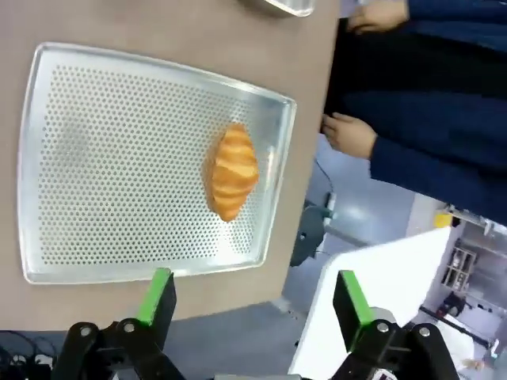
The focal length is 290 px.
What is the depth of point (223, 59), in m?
0.389
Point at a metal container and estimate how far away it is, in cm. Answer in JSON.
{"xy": [120, 127], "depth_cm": 33.2}
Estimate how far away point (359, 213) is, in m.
2.315
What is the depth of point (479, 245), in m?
4.695
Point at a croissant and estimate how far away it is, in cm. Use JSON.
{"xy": [234, 173], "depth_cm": 39.5}
